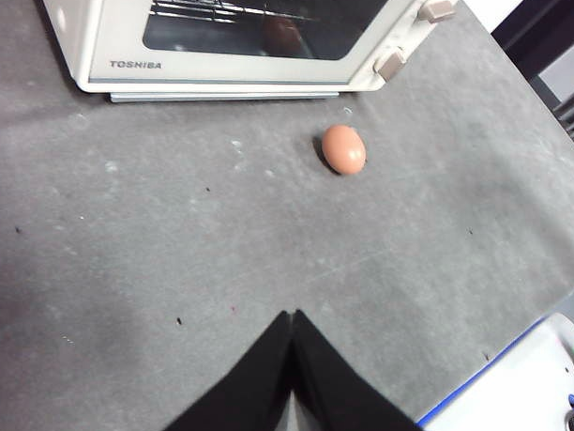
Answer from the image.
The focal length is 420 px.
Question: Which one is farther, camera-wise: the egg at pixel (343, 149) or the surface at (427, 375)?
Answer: The egg at pixel (343, 149)

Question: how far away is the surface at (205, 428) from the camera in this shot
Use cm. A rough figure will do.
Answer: 7 centimeters

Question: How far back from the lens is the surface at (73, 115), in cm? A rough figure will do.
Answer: 36 centimeters

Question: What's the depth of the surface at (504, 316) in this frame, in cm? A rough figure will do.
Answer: 49 centimeters

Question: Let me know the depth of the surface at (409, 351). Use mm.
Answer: 398 millimeters

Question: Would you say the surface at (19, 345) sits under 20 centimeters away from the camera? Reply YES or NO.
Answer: NO

